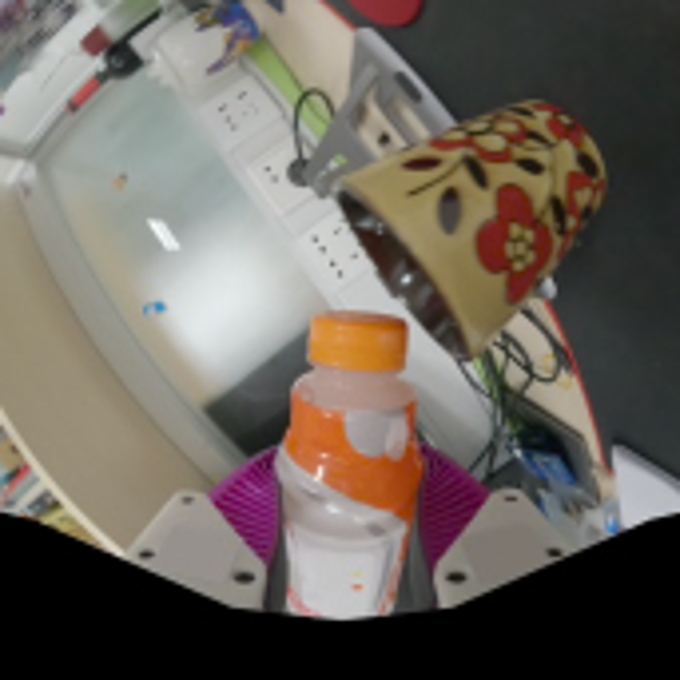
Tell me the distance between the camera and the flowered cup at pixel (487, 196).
Roughly 0.092 m.
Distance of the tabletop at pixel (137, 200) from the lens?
Roughly 0.410 m.
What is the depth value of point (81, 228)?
Roughly 0.404 m.
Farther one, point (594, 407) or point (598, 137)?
Point (594, 407).
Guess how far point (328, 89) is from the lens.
Roughly 0.304 m.
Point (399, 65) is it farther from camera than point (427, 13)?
Yes.
